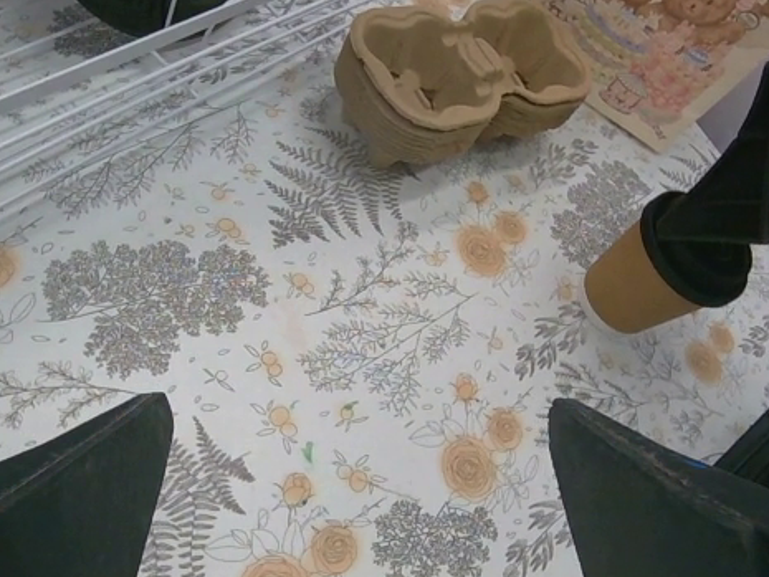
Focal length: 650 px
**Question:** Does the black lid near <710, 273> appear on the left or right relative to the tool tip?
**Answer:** Right

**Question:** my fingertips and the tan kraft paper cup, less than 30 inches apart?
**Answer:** Yes

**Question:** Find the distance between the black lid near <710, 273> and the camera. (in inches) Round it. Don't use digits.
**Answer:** Seventeen inches

